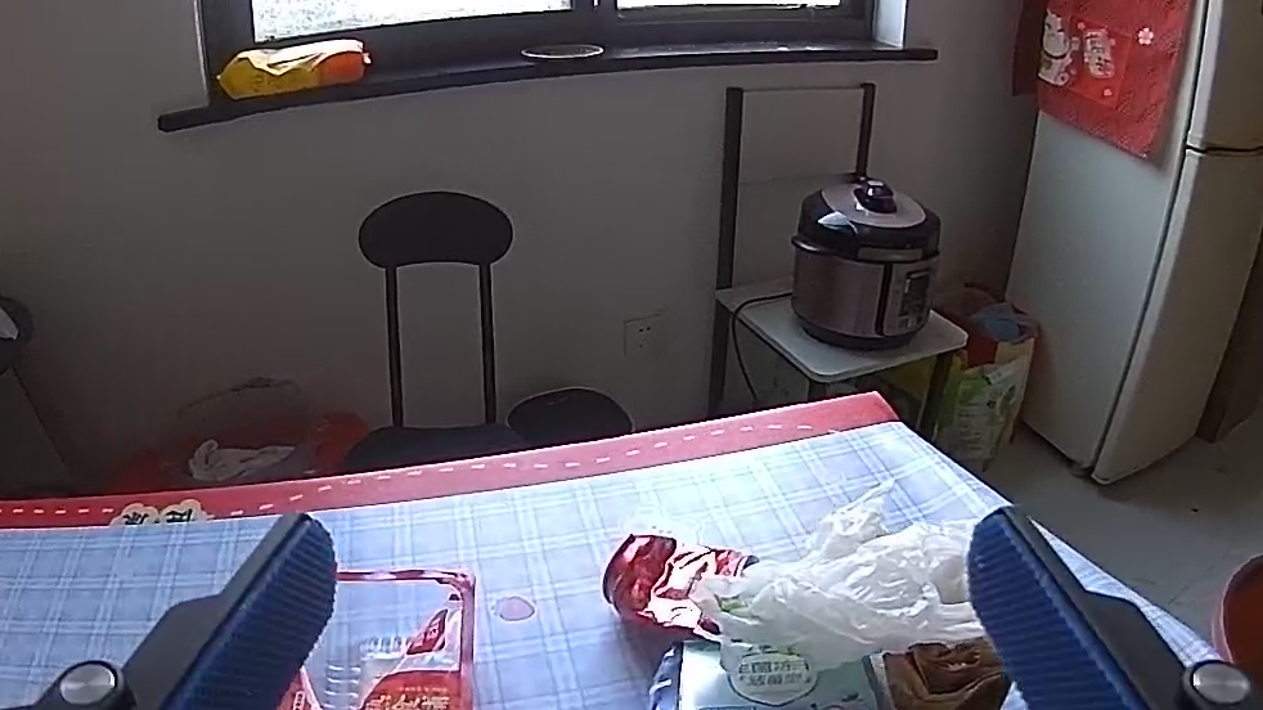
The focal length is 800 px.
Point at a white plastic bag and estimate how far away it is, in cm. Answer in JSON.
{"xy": [858, 580], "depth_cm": 37.1}
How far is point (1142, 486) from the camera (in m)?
1.70
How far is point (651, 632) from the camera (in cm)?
52.3
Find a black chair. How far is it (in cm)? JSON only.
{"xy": [437, 230], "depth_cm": 120.4}
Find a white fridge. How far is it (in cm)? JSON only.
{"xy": [1154, 194], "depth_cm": 144.5}
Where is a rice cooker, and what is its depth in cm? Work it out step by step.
Pixel: (866, 260)
Edge pixels: (849, 349), (875, 180)
Span in the image = √((875 - 849)² + (349 - 180)²) = 171 px
Physical span ≈ 31.9 cm
Depth = focal length · physical span / span in the image = 800 · 31.9 / 171 = 149.2 cm
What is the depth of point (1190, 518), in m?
1.58
